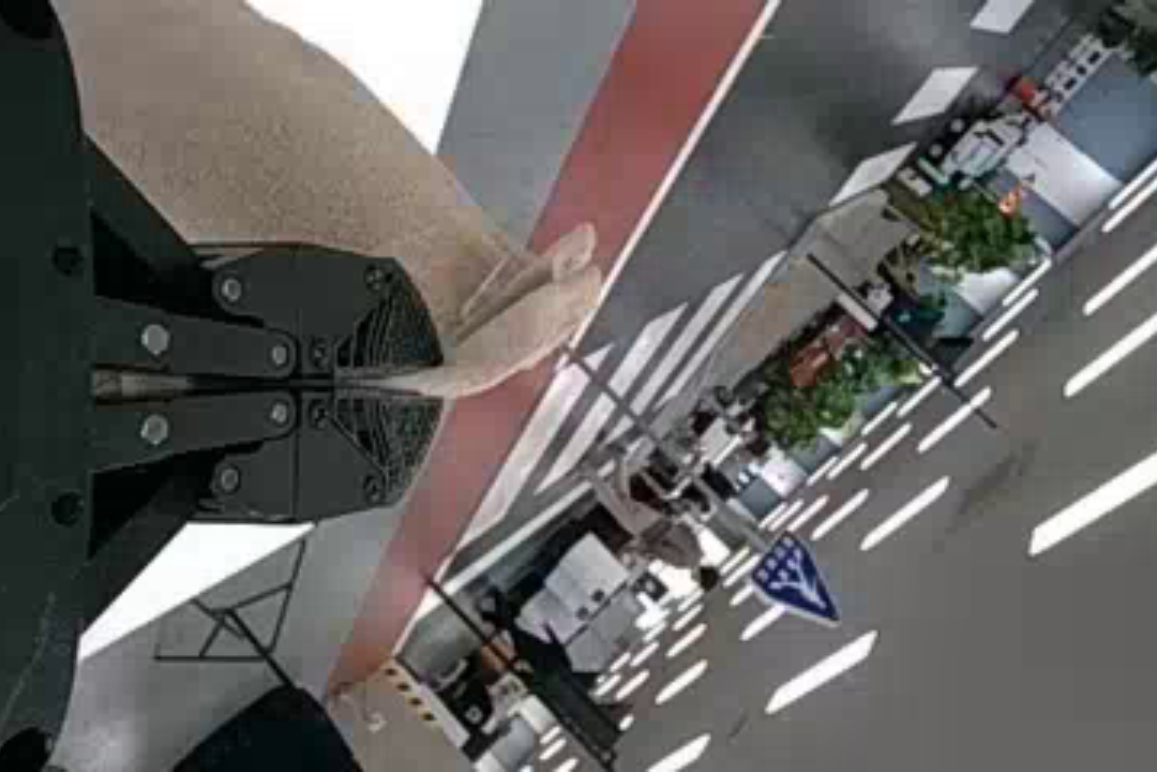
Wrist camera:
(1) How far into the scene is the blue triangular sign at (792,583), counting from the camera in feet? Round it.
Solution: 11ft
